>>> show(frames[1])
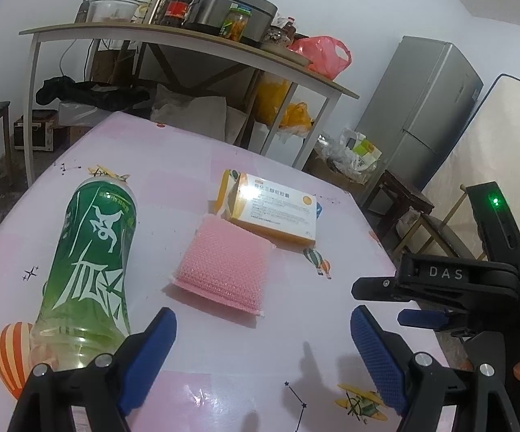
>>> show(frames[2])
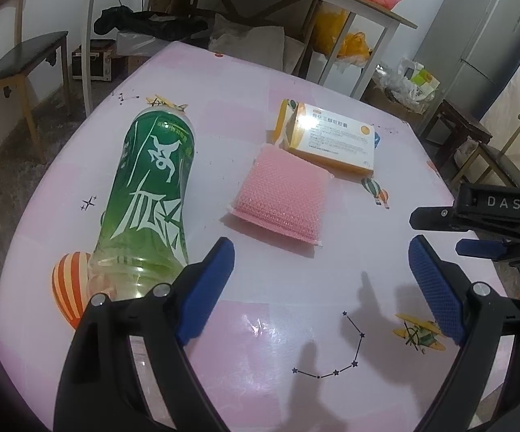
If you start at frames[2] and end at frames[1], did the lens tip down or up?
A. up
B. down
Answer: A. up
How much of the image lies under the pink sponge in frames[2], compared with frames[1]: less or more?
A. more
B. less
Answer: A. more
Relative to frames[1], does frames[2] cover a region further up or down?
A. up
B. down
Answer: B. down
